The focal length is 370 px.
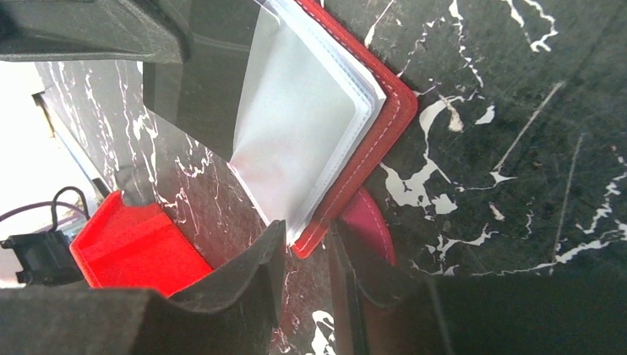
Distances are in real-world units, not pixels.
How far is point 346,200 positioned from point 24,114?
72.3cm

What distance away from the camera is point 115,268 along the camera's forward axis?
0.918 ft

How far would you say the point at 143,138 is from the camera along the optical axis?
11.57 inches

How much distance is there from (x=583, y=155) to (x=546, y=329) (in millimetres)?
63

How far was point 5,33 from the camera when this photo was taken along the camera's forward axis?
14.2cm

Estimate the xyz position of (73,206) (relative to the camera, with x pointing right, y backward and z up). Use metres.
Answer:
(-0.357, -0.538, -0.043)

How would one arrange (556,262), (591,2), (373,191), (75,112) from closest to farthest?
(591,2) < (556,262) < (373,191) < (75,112)

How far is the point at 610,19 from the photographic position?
6.7 cm

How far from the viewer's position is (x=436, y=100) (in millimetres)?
98

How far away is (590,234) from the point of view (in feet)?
0.275

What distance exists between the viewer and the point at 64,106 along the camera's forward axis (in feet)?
1.621

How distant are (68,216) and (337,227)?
535 mm

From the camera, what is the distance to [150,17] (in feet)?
0.439

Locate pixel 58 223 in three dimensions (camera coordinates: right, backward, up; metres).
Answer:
(-0.349, -0.494, -0.063)

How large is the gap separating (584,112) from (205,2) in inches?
4.74

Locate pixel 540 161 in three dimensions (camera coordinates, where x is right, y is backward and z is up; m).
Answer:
(0.053, -0.085, 0.004)

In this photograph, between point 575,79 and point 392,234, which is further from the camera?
point 392,234

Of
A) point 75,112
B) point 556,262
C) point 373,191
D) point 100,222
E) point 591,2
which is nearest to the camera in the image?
point 591,2

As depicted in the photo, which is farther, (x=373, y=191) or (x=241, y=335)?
(x=373, y=191)

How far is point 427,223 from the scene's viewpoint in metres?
0.117

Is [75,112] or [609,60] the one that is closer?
[609,60]

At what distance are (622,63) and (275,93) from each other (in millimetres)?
98

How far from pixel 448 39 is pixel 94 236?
12.07 inches
